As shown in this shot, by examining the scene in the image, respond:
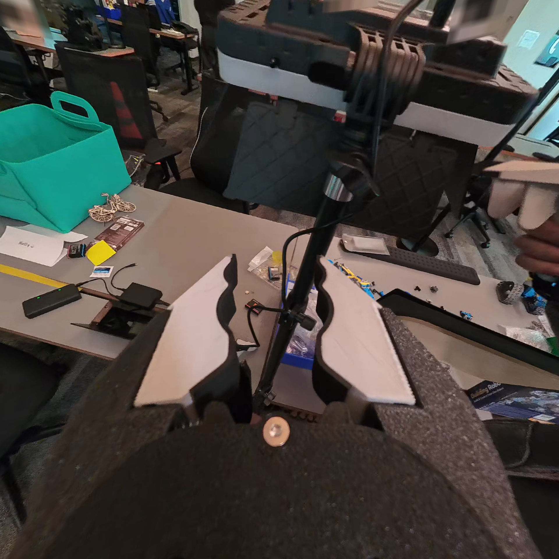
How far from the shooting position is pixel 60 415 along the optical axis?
108.4cm

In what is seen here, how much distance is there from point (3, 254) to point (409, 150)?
3.919ft

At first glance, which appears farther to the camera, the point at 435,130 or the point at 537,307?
the point at 537,307

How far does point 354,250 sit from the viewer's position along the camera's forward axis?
1026mm

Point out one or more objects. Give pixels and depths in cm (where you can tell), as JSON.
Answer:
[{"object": "power bank", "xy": [51, 299], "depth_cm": 69.5}, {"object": "small wooden bicycle model", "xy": [111, 205], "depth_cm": 97.2}, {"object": "teal felt basket", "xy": [54, 157], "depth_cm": 74.2}, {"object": "black chair", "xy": [213, 148], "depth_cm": 138.2}, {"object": "grey table", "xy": [196, 235], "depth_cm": 97.9}, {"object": "black stand pole", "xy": [314, 260]}]

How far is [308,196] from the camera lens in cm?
19.8

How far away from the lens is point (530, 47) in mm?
4557

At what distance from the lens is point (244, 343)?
2.226ft

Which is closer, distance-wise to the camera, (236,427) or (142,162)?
(236,427)

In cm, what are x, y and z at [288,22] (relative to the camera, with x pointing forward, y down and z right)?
(14.0, -15.3, 0.5)

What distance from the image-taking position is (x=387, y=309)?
9.3cm

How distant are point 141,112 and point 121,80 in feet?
0.539

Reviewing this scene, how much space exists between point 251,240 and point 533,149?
2.940 m

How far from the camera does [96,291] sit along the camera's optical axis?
29.76 inches

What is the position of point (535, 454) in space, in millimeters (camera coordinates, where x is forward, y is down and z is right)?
(386, 288, 422)

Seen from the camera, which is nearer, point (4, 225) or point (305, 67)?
point (305, 67)

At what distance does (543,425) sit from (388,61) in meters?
0.608

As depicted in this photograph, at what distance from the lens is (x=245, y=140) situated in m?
0.182
